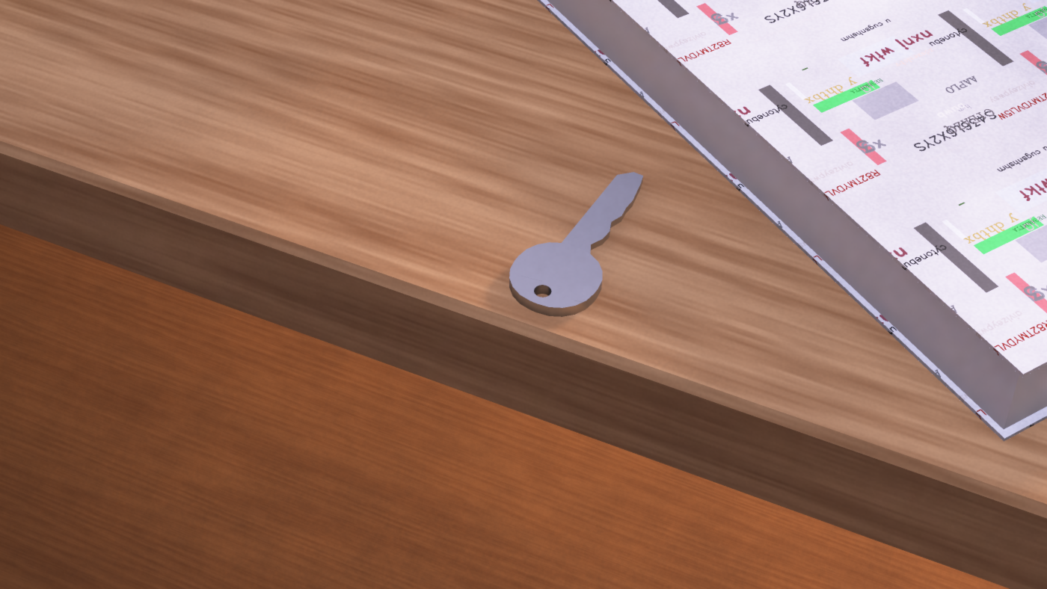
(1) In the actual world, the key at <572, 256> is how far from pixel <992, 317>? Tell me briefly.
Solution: From the key at <572, 256> to pixel <992, 317> it is 0.097m.
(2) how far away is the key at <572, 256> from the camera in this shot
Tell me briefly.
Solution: The camera is separated from the key at <572, 256> by 0.470m.
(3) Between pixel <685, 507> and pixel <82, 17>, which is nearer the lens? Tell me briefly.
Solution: From the camera's viewpoint, the closer of pixel <82, 17> and pixel <685, 507> is pixel <82, 17>.
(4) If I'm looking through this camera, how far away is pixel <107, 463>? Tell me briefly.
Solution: The distance from the camera to pixel <107, 463> is 1.421m.
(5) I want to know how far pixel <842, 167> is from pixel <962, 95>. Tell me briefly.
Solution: distance from pixel <842, 167> to pixel <962, 95> is roughly 0.041m
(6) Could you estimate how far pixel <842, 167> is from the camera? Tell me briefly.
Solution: Pixel <842, 167> lies at roughly 0.466m from the camera.
